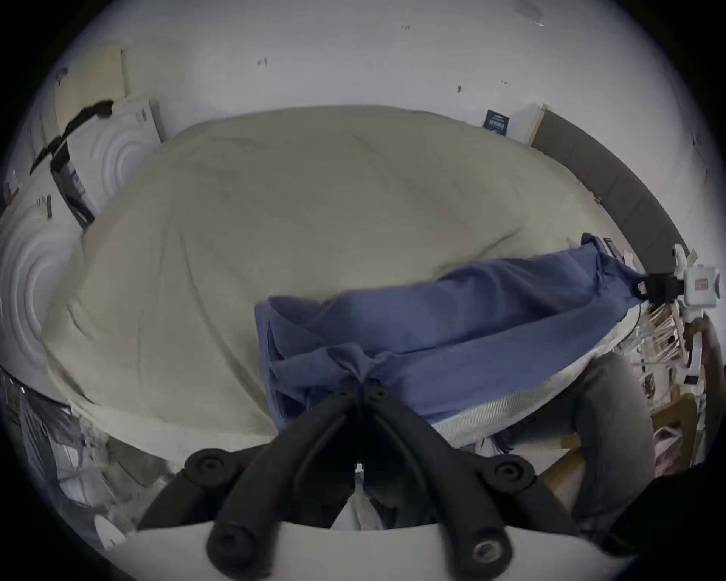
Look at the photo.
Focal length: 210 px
Q: The spot at pixel (462, 236) — depth? Give it in centimeters.
A: ~26.5 cm
Q: What distance is the spot at pixel (451, 297) from the camera at? Give it in centimeters.
A: ~19.4 cm
Q: In this image, is the spot at pixel (292, 218) over 20 cm away from the camera? Answer yes or no.
A: yes
Q: Let me know the depth of the spot at pixel (263, 431). Give it in centimeters.
A: ~13.7 cm
Q: For this image, determine the depth of the spot at pixel (456, 203). Give it in centimeters.
A: ~30.9 cm
Q: The spot at pixel (451, 297) from the spot at pixel (456, 203), distance? Give it in centimeters.
A: ~19.9 cm
Q: Estimate the real-world distance between the spot at pixel (233, 248) and the spot at pixel (292, 218). Give it in centimeters.
A: ~8.2 cm
Q: Tell me the distance from the camera to the spot at pixel (233, 248). Give it in centimeters.
A: ~21.9 cm
